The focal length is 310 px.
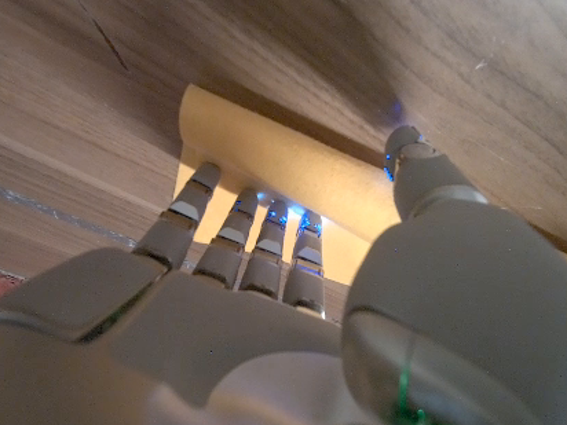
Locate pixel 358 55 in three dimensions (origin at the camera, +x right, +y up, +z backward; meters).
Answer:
(0.030, 0.058, -0.123)

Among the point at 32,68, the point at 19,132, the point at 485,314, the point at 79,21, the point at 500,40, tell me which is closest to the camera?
the point at 485,314

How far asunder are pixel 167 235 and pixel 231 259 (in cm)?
2.8

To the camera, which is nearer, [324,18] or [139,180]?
[324,18]

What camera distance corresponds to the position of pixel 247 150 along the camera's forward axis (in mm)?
143

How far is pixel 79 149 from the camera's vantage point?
7.60 inches

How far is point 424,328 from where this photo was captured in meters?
0.044

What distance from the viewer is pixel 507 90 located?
0.123m

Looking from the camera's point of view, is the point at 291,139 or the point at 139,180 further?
the point at 139,180

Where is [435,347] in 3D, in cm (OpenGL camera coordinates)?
(2.2, -1.8, -4.3)

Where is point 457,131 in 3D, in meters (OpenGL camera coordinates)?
(0.080, 0.034, -0.141)

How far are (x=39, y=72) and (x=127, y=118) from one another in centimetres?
4.3

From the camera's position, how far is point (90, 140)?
0.186 meters

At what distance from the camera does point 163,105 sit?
0.157 m

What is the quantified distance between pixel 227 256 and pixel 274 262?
0.021m

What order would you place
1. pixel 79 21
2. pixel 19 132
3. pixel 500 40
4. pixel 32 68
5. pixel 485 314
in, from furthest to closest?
pixel 19 132, pixel 32 68, pixel 79 21, pixel 500 40, pixel 485 314

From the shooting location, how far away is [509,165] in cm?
14.9

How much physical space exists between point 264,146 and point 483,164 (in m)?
0.108

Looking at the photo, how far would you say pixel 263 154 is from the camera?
142 mm

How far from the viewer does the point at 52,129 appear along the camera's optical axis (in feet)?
0.605

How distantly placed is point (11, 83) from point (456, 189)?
213 millimetres

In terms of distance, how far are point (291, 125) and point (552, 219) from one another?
0.155 metres

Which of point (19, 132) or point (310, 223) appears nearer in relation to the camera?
point (310, 223)
